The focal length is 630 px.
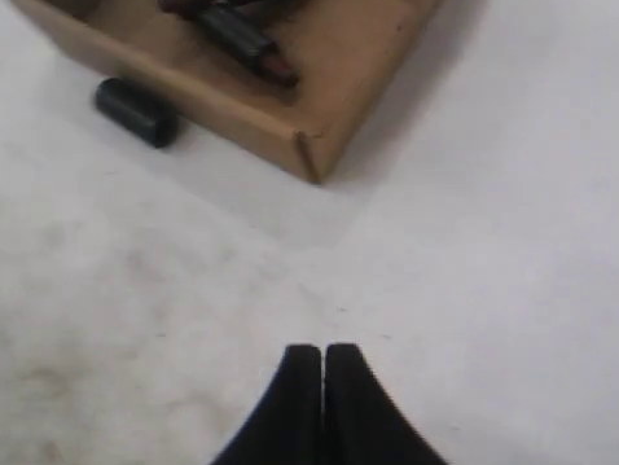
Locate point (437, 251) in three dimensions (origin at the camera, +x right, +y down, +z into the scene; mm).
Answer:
(49, 7, 241)

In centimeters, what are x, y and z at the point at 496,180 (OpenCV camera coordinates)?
(7.4, -2.1, 24.9)

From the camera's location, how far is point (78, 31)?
25.5 cm

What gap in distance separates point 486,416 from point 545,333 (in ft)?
0.119

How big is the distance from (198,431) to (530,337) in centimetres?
12.2

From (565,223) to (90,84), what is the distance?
0.711 feet

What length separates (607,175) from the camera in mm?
243

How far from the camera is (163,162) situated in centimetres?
27.4

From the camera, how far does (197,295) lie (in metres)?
0.249

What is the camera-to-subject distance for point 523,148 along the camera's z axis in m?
0.253

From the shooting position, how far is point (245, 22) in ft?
0.908

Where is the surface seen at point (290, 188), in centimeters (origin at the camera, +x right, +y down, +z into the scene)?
(-0.8, -1.8, 26.1)

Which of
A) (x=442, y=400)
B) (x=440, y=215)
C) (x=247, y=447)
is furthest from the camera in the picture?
(x=440, y=215)

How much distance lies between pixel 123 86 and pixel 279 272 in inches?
4.23

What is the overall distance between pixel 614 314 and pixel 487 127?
0.285 feet

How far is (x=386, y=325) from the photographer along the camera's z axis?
234 millimetres

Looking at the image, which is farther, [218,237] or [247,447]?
[218,237]

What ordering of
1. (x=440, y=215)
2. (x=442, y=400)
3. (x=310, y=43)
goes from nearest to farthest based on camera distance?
(x=442, y=400)
(x=440, y=215)
(x=310, y=43)

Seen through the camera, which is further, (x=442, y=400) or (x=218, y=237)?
(x=218, y=237)

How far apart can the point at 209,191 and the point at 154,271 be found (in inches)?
1.57

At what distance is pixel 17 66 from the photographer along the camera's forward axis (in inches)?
12.05

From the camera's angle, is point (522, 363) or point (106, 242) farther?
point (106, 242)

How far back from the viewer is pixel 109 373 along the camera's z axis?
0.243 metres
